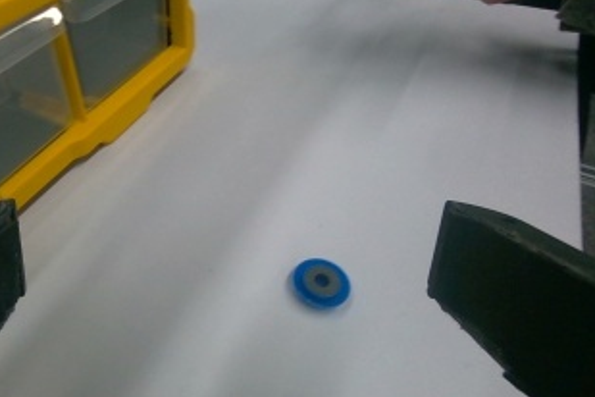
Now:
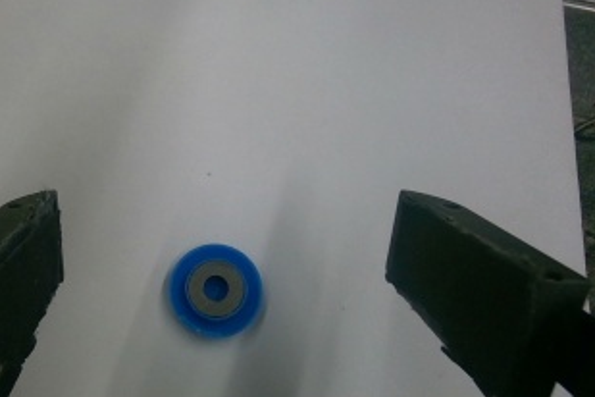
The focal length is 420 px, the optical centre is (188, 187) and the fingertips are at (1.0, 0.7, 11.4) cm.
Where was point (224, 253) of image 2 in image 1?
[327, 264]
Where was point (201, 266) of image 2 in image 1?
[313, 268]
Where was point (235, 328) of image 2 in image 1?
[333, 304]
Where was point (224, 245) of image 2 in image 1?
[327, 260]
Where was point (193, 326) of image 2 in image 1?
[305, 299]
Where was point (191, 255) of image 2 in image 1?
[306, 262]
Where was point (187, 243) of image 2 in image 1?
[303, 258]
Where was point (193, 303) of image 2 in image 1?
[307, 286]
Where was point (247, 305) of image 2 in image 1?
[341, 293]
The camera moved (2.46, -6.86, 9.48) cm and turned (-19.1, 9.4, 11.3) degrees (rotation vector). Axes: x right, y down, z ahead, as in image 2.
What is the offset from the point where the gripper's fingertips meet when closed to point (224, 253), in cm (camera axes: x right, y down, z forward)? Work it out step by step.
Match in image 1: (327, 264)
Lens distortion: small
With the camera's turn undone = (327, 264) rotated by (19.1, -9.4, -11.3) degrees = (252, 102)
Parallax in y = 102 - 253 = -151 px
Pixels from centre = 102 - 187 = -85 px
Depth = (focal length × move down - pixels from centre × move ahead) / parallax = (420 × (-6.86) - (-85) × 9.48) / (-151) = (-2881.2 - (-805.8)) / (-151) = -2075.4 / (-151) = 13.7 cm
Right of the camera = (x - centre x) × depth / focal length = (224 - 188) × 13.7 / 420 = 1.2 cm
Down from the camera = (y - centre y) × depth / focal length = (253 - 187) × 13.7 / 420 = 2.2 cm
From the fingertips = (right, down, depth) - fingertips = (1.2, 2.2, 13.7) - (1.0, 0.7, 11.4) = (0.2, 1.5, 2.3) cm
Would the fingertips close on that exact spot? no
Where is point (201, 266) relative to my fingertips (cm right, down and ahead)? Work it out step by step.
Match in image 1: (313, 268)
Lens distortion: small
With the camera's turn undone = (313, 268) rotated by (19.1, -9.4, -11.3) degrees = (240, 108)
Parallax in y = 108 - 266 = -158 px
Pixels from centre = 108 - 187 = -79 px
Depth = (focal length × move down - pixels from centre × move ahead) / parallax = (420 × (-6.86) - (-79) × 9.48) / (-158) = (-2881.2 - (-748.92)) / (-158) = -2132.28 / (-158) = 13.5 cm
Right of the camera = (x - centre x) × depth / focal length = (201 - 188) × 13.5 / 420 = 0.4 cm
Down from the camera = (y - centre y) × depth / focal length = (266 - 187) × 13.5 / 420 = 2.5 cm
From the fingertips = (right, down, depth) - fingertips = (0.4, 2.5, 13.5) - (1.0, 0.7, 11.4) = (-0.6, 1.8, 2.1) cm
Would the fingertips close on that exact spot? no
